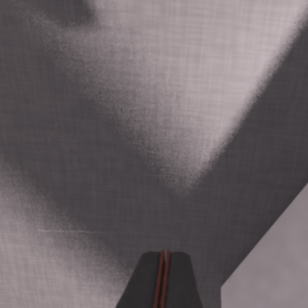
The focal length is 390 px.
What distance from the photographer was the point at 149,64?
0.490 ft

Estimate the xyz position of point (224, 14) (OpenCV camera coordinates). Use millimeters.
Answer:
(25, -50, 136)

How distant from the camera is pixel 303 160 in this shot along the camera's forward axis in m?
0.16

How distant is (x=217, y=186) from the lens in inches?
6.87

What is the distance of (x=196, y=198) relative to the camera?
0.18 meters

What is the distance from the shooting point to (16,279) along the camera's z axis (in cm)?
22.5

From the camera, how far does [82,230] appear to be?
19.9 centimetres

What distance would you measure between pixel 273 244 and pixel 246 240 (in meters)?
0.02

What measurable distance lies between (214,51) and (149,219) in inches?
3.45

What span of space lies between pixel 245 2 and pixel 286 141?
0.193 feet

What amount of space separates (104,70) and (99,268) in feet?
0.37

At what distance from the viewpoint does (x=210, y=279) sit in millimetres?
207

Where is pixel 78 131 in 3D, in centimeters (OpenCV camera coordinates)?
(-3.2, -1.0, 16.9)

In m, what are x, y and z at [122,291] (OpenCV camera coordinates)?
(-0.018, 0.077, 0.220)

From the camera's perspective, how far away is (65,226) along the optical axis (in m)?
0.20

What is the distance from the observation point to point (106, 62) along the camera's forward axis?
0.15 metres

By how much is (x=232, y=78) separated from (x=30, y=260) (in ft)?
0.48
